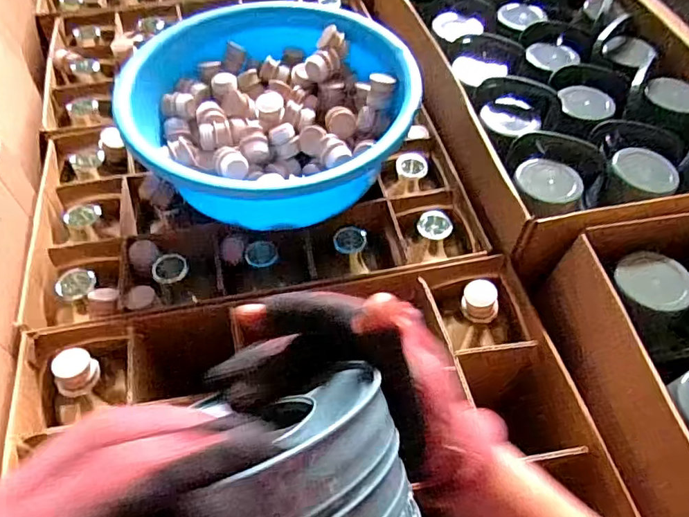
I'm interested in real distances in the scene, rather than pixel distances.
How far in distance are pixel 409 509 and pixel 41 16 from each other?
1150 millimetres

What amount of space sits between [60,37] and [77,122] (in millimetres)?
243

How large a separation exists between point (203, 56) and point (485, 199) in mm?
450

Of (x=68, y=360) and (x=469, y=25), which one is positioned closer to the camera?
(x=68, y=360)

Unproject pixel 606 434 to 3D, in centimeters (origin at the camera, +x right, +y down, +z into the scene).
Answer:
(28.4, 19.1, 57.4)

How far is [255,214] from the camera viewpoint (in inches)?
26.55

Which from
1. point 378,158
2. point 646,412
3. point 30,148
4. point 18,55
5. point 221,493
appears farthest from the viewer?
point 18,55

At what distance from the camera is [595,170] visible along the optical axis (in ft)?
2.395

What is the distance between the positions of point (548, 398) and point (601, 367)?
0.273ft

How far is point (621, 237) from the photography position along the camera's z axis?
24.64 inches

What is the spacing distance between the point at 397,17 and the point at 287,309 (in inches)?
31.69

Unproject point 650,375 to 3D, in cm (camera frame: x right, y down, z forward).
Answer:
(29.9, 11.5, 51.9)

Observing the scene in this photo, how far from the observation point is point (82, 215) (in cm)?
72.7

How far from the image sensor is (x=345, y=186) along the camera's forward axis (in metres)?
0.675

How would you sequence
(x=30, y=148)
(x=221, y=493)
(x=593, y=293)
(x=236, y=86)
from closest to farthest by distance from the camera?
(x=221, y=493) → (x=593, y=293) → (x=236, y=86) → (x=30, y=148)

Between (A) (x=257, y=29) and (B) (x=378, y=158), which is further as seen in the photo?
(A) (x=257, y=29)

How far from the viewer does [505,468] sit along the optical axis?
0.276 metres

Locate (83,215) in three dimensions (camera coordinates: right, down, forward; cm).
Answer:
(-35.6, -5.8, 72.7)

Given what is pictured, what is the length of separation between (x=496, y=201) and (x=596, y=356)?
22.7 centimetres

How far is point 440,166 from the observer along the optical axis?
81.3 centimetres

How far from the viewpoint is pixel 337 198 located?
68.0 cm

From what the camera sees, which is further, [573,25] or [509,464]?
[573,25]

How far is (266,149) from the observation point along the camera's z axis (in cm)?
72.8
